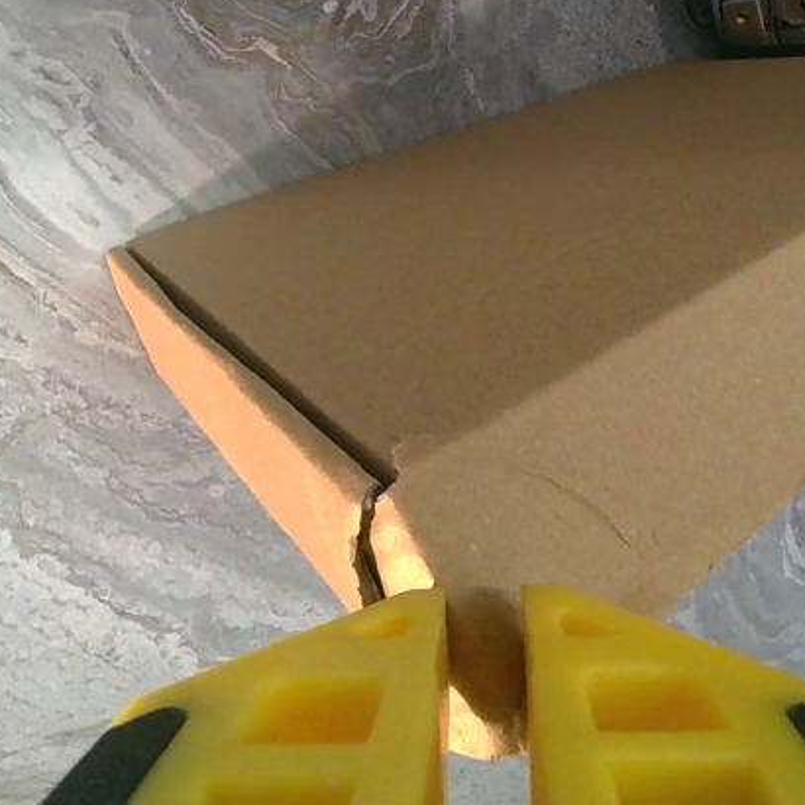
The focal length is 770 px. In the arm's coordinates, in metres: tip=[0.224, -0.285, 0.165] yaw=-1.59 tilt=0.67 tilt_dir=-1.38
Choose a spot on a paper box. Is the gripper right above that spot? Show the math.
Paper box: at (654, 315)
Where the gripper would land: (173, 360)
Error right in the image ≈ 0.034 m
Error up in the image ≈ 0.032 m
Image right, in the arm's axes = (cos(yaw), sin(yaw)) = (cos(-1.59), sin(-1.59)) = (-0.019, -1.000)
Image up, in the arm's axes = (-sin(yaw), cos(yaw)) = (1.000, -0.019)
Move = error right · image right + error up · image up = 0.034 · (-0.019, -1.000) + 0.032 · (1.000, -0.019) = (0.031, -0.035) m
Target = tip + move = (0.224, -0.285) + (0.031, -0.035) = (0.255, -0.320) m
Distance to move = √(0.031² + (-0.035)²) = 0.047 m
Lined up (within 0.02 m)? 0.047 ≥ 0.02, so no
